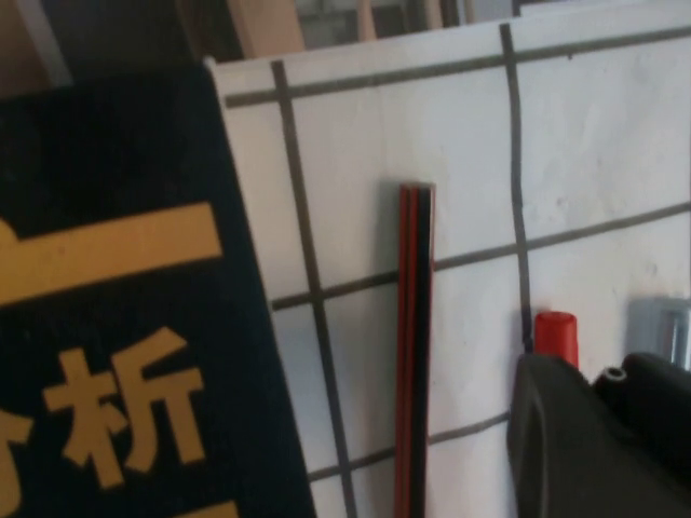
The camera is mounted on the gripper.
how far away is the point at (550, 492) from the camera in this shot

70 mm.

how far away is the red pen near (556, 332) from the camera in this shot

150 mm.

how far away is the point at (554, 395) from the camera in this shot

96 mm.

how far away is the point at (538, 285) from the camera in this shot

158 mm.

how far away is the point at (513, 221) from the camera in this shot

154 mm.

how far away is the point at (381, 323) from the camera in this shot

147 mm.

